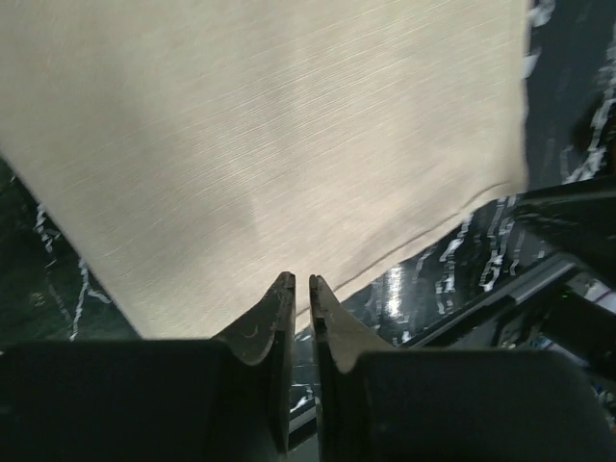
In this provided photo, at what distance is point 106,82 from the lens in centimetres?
12.5

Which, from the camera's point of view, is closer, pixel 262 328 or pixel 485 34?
pixel 262 328

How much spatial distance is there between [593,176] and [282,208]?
357 mm

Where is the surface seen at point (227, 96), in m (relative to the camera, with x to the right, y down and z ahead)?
(-0.032, -0.054, 0.146)

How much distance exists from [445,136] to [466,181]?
1.91 inches

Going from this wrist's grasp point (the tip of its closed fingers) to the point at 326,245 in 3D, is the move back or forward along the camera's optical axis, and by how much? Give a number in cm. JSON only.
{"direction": "forward", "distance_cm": 5.9}

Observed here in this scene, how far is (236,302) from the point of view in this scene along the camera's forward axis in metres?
0.195

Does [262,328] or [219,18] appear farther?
[219,18]

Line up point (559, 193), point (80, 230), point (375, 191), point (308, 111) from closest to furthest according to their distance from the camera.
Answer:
point (80, 230), point (308, 111), point (375, 191), point (559, 193)

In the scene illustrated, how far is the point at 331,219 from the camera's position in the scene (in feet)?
0.663

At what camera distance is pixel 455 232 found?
0.922ft

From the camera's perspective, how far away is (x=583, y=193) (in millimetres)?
250

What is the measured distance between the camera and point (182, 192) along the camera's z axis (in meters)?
0.155

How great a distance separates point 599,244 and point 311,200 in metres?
0.178

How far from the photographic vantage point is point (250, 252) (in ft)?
0.608

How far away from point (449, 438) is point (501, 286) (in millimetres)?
382

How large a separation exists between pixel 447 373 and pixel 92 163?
0.458 ft

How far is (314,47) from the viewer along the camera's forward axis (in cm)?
15.7

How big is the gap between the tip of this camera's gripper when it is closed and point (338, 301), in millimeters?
40

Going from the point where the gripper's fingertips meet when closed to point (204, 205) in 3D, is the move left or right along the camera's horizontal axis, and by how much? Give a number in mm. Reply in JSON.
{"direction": "left", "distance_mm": 44}

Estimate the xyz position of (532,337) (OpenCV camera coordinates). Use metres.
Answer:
(0.270, 0.124, 0.449)

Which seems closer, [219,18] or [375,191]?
[219,18]

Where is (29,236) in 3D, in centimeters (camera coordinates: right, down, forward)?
(-10.0, 0.1, 13.2)

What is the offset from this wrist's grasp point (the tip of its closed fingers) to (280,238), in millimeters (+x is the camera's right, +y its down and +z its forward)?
(-13, -17, 41)

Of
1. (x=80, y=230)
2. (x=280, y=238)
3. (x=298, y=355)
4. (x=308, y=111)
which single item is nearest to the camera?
(x=80, y=230)

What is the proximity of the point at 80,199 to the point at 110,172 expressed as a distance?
14mm

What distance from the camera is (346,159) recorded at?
0.624 feet
